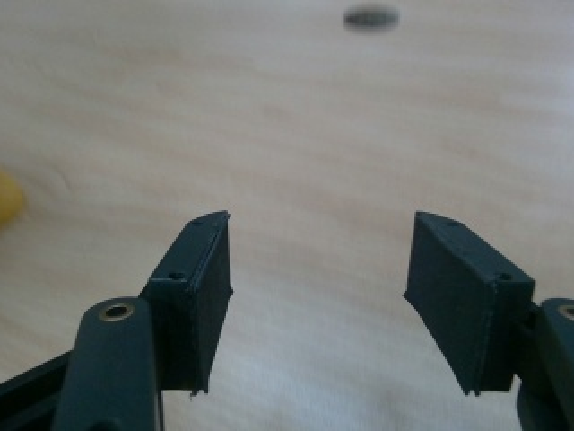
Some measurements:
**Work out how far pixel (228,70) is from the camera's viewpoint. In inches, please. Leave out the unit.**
11.8

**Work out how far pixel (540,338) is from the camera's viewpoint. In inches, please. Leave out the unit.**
2.6

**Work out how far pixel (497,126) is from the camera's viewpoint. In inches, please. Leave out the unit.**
9.1

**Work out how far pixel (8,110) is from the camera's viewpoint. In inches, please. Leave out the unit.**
11.5

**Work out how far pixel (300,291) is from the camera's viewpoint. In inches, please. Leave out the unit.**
6.8

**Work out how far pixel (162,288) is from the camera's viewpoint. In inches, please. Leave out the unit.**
2.8

